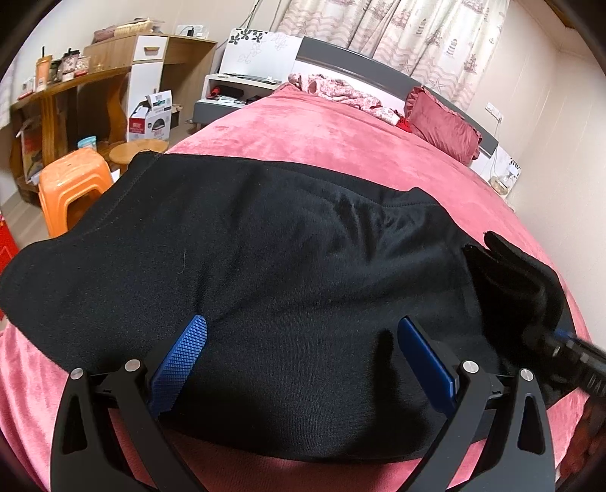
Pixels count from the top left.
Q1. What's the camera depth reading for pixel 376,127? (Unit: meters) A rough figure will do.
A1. 0.76 m.

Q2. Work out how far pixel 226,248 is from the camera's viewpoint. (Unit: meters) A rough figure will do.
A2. 0.13 m.

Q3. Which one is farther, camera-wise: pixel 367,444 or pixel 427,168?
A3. Pixel 427,168.

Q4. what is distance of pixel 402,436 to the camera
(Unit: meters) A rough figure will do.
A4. 0.08 m.

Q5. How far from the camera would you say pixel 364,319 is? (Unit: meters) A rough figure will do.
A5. 0.13 m.

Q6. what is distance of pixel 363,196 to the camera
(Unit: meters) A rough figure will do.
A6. 0.20 m.

